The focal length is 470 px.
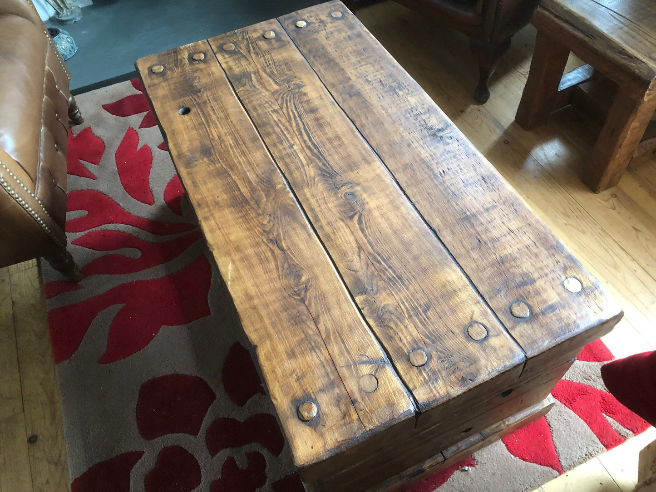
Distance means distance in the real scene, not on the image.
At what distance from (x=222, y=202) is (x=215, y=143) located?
0.54 ft

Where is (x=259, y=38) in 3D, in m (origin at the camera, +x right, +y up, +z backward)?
(-0.17, 0.52, -1.18)

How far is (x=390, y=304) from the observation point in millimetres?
734

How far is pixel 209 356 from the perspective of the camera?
1199mm

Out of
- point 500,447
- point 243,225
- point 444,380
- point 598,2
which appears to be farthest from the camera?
point 598,2

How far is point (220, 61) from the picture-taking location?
113cm

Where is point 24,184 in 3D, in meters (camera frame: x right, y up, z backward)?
(-0.70, 0.14, -1.09)

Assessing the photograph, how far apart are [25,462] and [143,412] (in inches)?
10.8

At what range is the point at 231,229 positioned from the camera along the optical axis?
0.84 m

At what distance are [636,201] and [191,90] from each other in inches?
51.2

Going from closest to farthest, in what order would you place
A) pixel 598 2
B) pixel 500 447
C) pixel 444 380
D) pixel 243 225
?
pixel 444 380 → pixel 243 225 → pixel 500 447 → pixel 598 2

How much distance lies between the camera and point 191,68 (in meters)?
1.12

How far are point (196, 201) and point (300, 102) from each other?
1.08ft

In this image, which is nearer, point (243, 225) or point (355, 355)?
point (355, 355)

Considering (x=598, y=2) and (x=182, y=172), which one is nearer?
(x=182, y=172)

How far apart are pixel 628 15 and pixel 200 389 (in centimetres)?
145

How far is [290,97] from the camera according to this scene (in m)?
1.04

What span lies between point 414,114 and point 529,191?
2.20 feet

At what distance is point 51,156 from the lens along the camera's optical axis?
1.29 meters

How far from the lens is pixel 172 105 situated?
1.04m

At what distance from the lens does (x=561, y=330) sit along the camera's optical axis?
69 centimetres

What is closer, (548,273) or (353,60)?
(548,273)

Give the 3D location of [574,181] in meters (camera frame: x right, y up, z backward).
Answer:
(0.77, 0.20, -1.48)
